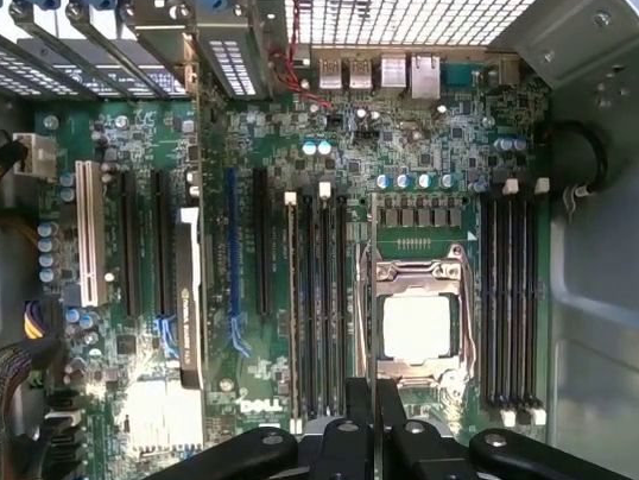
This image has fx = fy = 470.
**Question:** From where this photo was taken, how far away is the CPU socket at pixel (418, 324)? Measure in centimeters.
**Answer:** Looks like 29.3 centimeters.

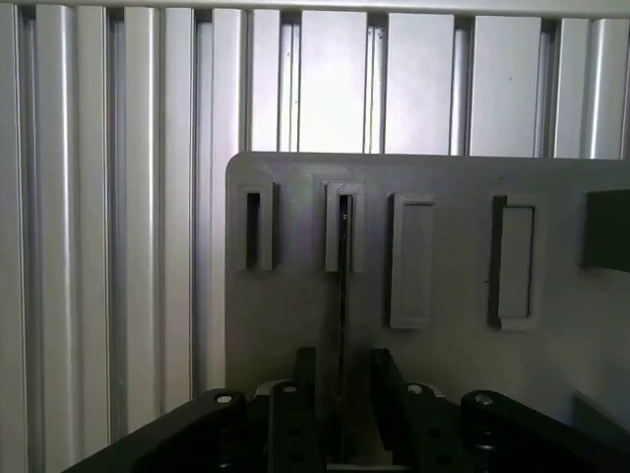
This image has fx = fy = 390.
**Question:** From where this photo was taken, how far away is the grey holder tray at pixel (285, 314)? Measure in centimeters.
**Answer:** Looks like 17.5 centimeters.

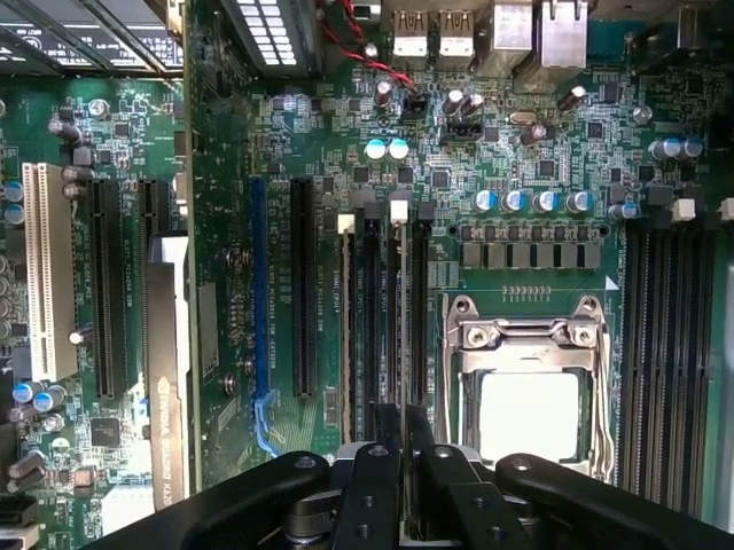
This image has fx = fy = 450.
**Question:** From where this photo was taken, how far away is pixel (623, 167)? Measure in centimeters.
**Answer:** Looks like 19.3 centimeters.

